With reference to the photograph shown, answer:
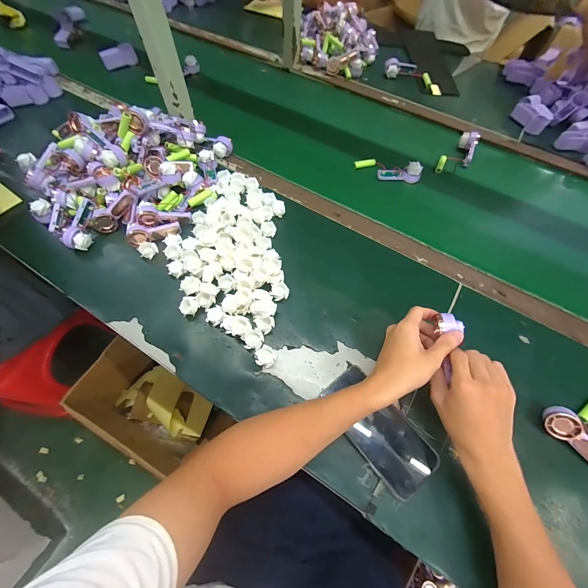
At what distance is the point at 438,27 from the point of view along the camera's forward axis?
969 mm

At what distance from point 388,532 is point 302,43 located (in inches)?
44.77

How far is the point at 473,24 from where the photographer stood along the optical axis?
94.8cm

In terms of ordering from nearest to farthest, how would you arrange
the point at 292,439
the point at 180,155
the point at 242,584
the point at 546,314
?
1. the point at 292,439
2. the point at 242,584
3. the point at 546,314
4. the point at 180,155

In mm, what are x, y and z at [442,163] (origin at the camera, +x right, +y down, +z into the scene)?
(348, -307, 650)

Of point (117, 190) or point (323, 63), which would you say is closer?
point (117, 190)

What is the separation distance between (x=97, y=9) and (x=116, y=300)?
147.8 centimetres

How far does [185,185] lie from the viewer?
556 mm

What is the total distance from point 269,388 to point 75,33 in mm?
1251

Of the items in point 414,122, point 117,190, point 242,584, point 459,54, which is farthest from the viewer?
point 459,54

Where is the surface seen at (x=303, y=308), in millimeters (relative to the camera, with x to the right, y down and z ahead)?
(17, 25, 471)

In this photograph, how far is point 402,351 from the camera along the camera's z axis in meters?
0.34

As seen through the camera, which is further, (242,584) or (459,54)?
(459,54)

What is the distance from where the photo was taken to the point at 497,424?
0.31m

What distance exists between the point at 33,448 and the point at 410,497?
1.31 meters

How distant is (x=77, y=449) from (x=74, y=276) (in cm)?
90.4

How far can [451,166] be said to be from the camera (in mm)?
656

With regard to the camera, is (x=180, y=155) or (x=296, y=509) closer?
(x=296, y=509)

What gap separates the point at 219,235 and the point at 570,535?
657 millimetres

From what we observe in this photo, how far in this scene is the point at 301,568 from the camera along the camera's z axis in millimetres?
409

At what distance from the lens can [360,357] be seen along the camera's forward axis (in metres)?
0.44

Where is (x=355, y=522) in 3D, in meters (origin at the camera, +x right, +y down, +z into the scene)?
(0.101, 0.374, 0.455)

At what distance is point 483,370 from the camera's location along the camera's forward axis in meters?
0.33
